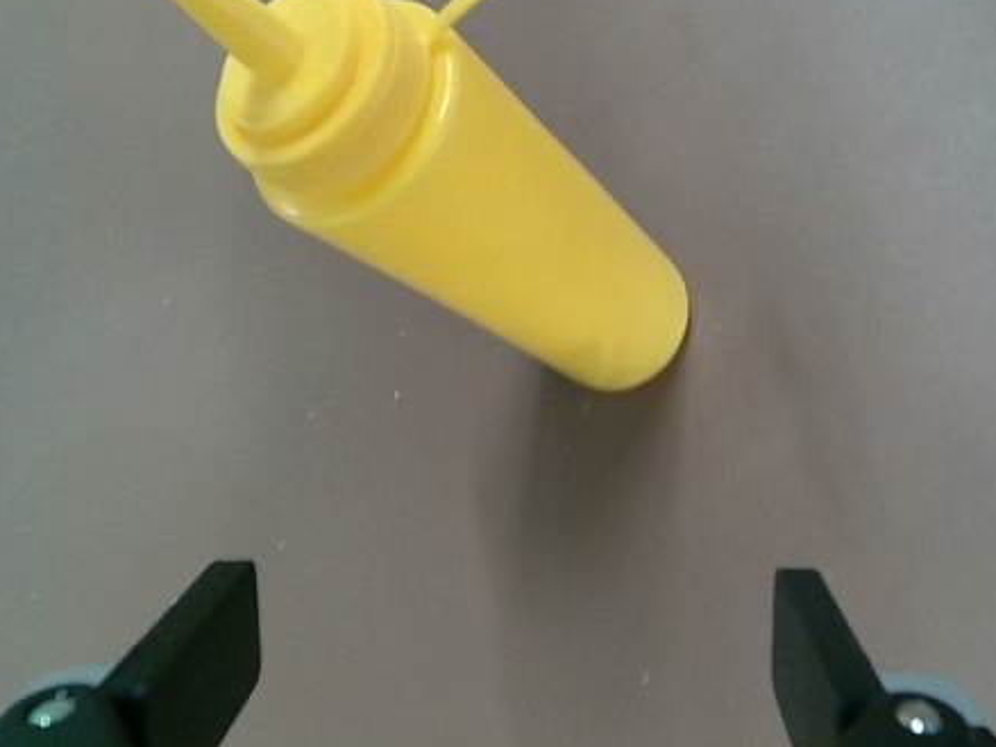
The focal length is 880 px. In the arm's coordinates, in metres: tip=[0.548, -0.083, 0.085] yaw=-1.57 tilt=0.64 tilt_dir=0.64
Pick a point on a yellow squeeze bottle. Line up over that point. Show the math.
Yellow squeeze bottle: at (382, 139)
Going straight down, the gripper lands at: (673, 596)
Error right in the picture ~ 0.000 m
Error up in the picture ~ 0.068 m
Picture right, in the arm's axes = (cos(yaw), sin(yaw)) = (cos(-1.57), sin(-1.57)) = (0.001, -1.000)
Picture up, in the arm's axes = (-sin(yaw), cos(yaw)) = (1.000, 0.001)
Move = error right * picture right + error up * picture up = 0.000 * (0.001, -1.000) + 0.068 * (1.000, 0.001) = (0.068, 0.000) m
Goal = tip + move = (0.548, -0.083) + (0.068, 0.000) = (0.616, -0.083) m
Distance to move = sqrt(0.068**2 + 0.000**2) = 0.068 m
Lined up to begin with (within 0.02 m)? 0.068 >= 0.02, so no
